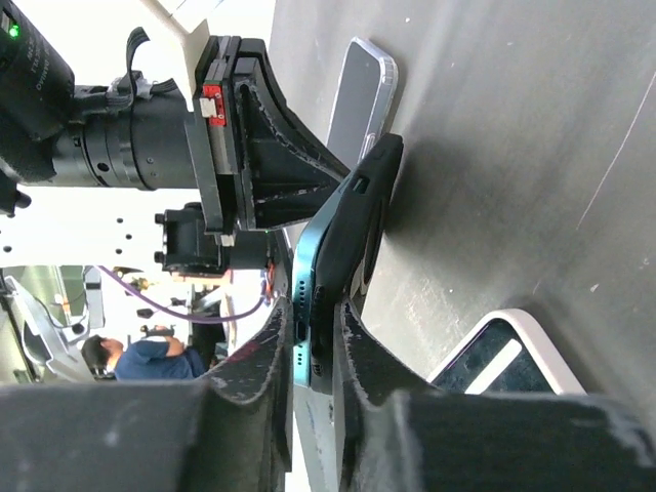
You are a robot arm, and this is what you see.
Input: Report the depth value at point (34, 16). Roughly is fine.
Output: It's 564 mm away.
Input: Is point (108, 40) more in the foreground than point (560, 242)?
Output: no
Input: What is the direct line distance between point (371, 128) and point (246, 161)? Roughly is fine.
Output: Roughly 99 mm.
